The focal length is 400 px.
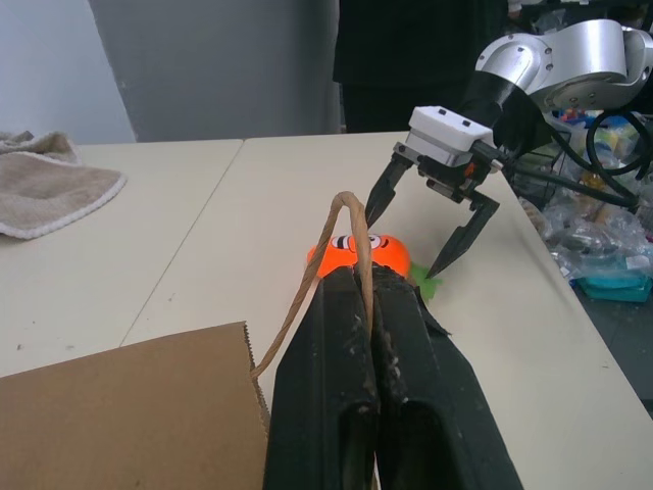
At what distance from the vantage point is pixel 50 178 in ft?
1.813

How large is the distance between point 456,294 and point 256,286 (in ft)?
0.585

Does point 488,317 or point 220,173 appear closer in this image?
point 488,317

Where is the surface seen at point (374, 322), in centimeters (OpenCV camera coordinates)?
(0.8, 1.3, 6.9)

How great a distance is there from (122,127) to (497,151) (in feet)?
2.942

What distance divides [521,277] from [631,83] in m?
0.168

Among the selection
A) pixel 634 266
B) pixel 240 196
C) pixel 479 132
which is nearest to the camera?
pixel 479 132

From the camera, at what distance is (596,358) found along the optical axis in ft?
0.939

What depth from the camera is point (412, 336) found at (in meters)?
0.065

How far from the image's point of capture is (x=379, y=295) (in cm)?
7.4

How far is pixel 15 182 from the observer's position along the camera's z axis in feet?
1.717

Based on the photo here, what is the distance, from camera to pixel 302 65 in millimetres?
931

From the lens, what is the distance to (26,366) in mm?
318

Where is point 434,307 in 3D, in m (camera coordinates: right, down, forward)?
(0.088, 0.050, 0.332)

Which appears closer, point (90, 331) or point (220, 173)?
point (90, 331)

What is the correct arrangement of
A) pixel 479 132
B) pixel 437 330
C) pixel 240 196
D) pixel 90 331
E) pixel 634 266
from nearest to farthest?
pixel 437 330 → pixel 479 132 → pixel 90 331 → pixel 240 196 → pixel 634 266

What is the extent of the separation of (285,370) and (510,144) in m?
0.303

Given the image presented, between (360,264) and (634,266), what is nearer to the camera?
(360,264)

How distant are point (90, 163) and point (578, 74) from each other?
25.94 inches

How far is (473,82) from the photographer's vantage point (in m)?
0.319

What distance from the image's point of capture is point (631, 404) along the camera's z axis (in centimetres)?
25.7

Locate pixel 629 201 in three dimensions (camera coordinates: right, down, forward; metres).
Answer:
(0.243, -0.037, 0.321)

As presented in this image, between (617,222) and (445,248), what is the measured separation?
112.2cm
